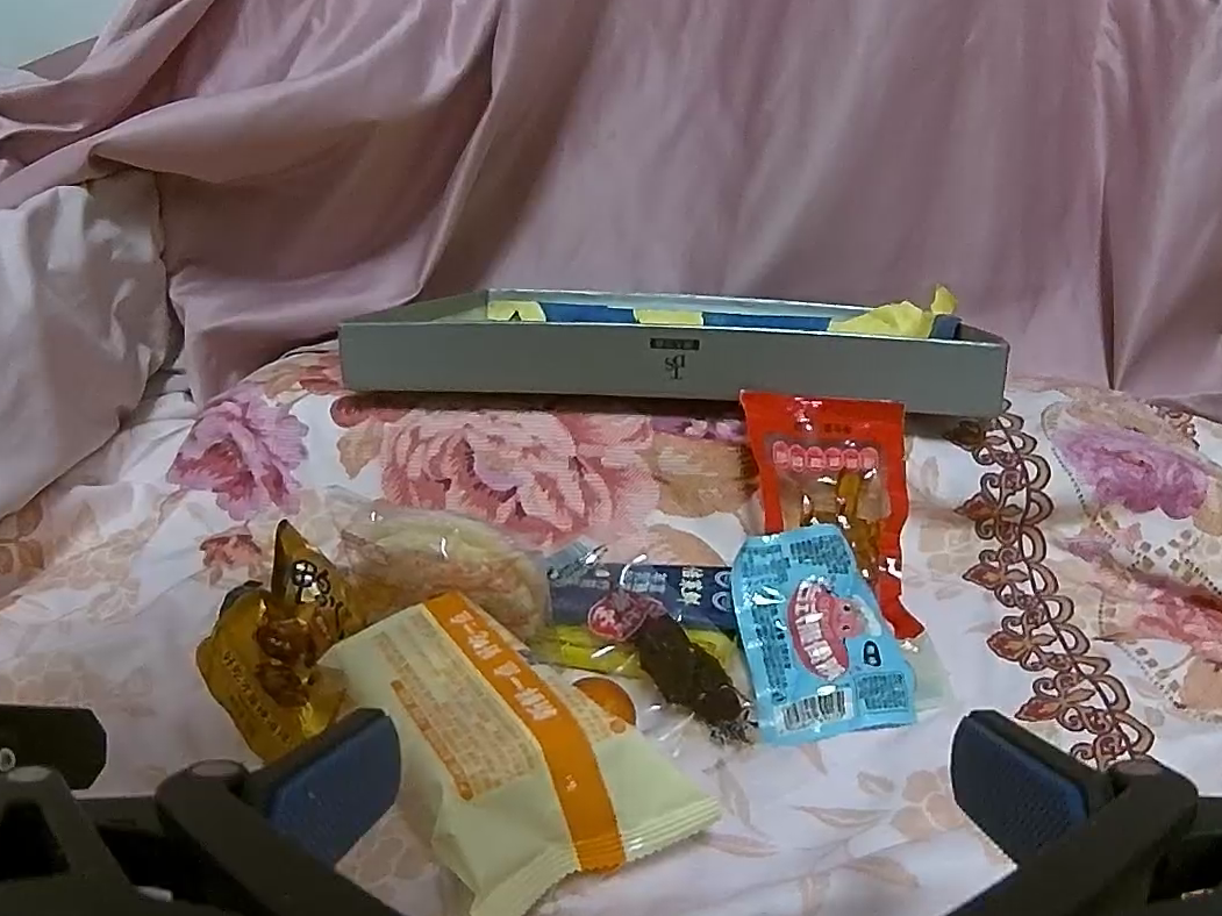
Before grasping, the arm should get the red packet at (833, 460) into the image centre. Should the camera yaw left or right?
right
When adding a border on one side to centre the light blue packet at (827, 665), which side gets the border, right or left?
right
